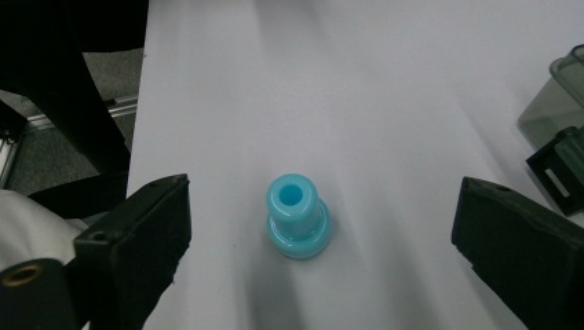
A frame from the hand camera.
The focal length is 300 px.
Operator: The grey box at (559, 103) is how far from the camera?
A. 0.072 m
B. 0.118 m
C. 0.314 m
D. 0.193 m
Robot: B. 0.118 m
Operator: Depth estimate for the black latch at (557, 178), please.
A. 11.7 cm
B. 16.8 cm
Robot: A. 11.7 cm
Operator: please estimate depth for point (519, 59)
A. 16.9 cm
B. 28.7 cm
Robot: A. 16.9 cm
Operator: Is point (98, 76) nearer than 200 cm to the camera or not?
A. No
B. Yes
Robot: B. Yes
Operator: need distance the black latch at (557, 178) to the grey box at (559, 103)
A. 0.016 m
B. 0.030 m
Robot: B. 0.030 m
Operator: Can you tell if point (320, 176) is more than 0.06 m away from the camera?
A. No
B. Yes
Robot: B. Yes
